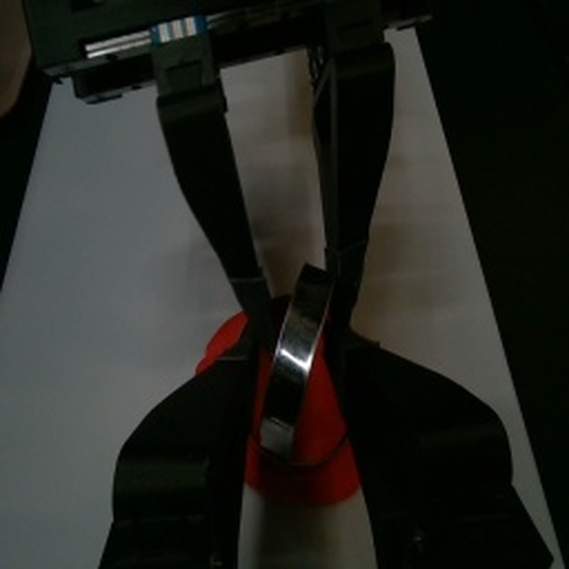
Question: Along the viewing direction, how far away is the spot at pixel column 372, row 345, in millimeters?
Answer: 117

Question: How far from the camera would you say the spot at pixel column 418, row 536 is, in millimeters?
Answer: 74

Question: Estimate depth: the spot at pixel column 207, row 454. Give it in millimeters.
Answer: 72

